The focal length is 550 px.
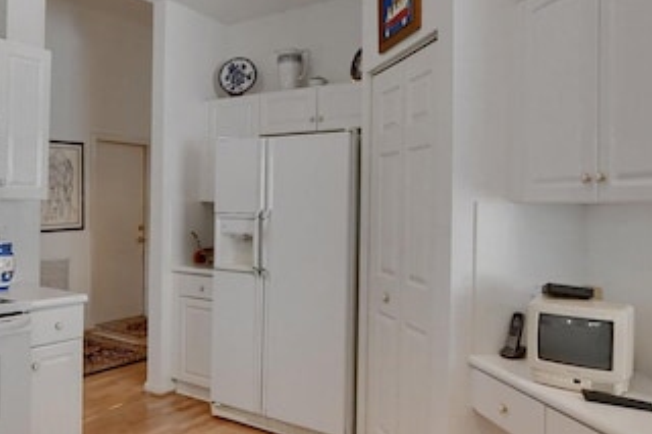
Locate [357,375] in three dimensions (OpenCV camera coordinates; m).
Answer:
(0.15, 0.88, 3.20)

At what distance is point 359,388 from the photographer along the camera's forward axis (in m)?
3.17

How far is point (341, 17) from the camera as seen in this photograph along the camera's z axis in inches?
157

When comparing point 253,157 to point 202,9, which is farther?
point 202,9

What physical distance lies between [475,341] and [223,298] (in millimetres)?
1717

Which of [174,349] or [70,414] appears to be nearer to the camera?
[70,414]

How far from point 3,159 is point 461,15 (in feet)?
7.29

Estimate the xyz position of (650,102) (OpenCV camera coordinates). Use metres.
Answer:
(0.90, -0.33, 1.79)

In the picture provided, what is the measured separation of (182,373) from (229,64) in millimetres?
2356

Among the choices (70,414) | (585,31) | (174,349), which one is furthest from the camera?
(174,349)

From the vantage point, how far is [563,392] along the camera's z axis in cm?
195

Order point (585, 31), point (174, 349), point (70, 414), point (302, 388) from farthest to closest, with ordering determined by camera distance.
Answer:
point (174, 349)
point (302, 388)
point (70, 414)
point (585, 31)

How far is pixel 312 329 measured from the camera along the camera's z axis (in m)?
3.26

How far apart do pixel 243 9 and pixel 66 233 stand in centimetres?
269

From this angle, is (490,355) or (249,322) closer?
(490,355)

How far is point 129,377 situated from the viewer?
13.6ft

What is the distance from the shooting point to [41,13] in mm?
2888

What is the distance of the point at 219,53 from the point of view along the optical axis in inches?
170

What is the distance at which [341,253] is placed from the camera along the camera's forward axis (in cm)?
319

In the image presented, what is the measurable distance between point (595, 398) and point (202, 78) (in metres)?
3.31

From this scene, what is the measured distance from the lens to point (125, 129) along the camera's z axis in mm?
5479

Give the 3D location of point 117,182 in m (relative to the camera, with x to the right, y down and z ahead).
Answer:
(-2.21, -0.37, 5.52)

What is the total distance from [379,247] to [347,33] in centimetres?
179
